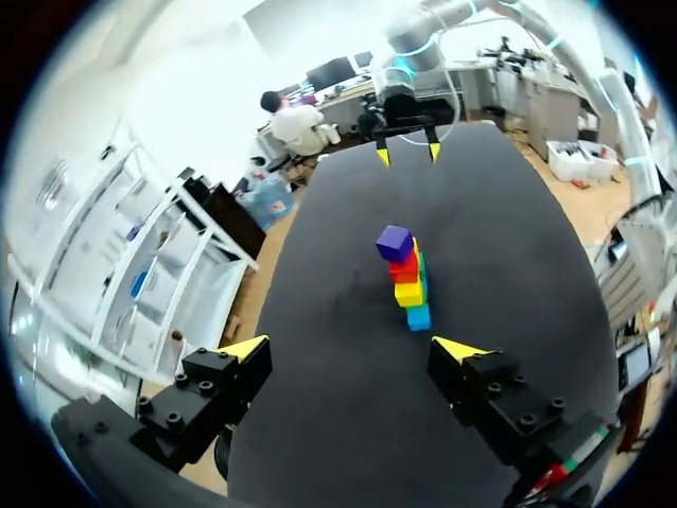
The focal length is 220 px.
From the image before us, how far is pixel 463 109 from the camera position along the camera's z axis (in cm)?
197.5

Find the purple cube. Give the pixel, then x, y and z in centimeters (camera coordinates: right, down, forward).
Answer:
(394, 241), at (6.0, -1.4, 23.8)

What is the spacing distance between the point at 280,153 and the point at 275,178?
968 millimetres

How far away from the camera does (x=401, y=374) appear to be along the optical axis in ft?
0.905

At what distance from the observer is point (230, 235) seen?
174.0cm

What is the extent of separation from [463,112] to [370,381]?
2.944m

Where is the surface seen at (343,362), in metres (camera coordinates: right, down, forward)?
(0.006, 0.171, 0.324)

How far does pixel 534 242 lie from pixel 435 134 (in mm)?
285

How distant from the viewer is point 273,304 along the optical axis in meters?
0.464

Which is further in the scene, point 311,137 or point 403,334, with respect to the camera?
point 311,137

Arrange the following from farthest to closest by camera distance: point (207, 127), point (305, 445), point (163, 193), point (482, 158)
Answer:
point (207, 127) > point (163, 193) > point (482, 158) > point (305, 445)

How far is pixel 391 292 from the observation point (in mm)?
368

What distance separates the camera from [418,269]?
267mm

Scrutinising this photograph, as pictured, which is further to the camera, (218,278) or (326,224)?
(218,278)

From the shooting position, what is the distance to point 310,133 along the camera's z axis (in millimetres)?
1872

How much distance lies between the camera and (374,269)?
41.1cm

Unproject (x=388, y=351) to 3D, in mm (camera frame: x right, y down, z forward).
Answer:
(74, 146, 306)

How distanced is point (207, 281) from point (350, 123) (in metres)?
2.538
